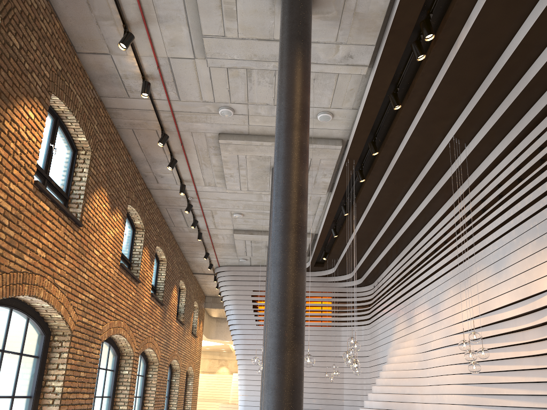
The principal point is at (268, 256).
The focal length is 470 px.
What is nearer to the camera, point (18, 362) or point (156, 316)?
point (18, 362)

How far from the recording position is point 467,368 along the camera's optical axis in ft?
27.7

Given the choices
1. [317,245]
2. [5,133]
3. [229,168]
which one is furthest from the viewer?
[317,245]

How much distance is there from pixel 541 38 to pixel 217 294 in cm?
1905

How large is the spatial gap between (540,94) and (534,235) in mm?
1867

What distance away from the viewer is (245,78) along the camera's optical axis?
7.32 metres

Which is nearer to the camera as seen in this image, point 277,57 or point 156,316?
point 277,57

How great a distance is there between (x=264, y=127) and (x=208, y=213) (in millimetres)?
4675

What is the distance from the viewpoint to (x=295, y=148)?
16.1ft

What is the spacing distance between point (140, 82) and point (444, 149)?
5.16 metres

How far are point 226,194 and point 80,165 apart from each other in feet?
14.5

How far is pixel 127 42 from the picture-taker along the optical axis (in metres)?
6.28

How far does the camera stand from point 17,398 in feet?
21.2

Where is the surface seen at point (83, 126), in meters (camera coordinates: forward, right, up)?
(7.35, -2.88, 2.02)

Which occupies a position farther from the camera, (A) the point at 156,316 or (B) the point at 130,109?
(A) the point at 156,316

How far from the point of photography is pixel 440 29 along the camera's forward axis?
237 inches

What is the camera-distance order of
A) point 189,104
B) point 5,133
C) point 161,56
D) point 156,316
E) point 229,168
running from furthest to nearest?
point 156,316 > point 229,168 > point 189,104 > point 161,56 > point 5,133

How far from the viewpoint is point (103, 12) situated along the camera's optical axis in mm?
6167

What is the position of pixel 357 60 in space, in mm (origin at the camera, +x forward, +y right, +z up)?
(6624, 1260, 2757)

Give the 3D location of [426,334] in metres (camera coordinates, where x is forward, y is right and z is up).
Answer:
(10.42, 3.50, -1.75)

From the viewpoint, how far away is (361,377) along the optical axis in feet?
52.1

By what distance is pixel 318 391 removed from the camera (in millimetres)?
16310

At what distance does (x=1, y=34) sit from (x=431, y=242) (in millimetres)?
8809
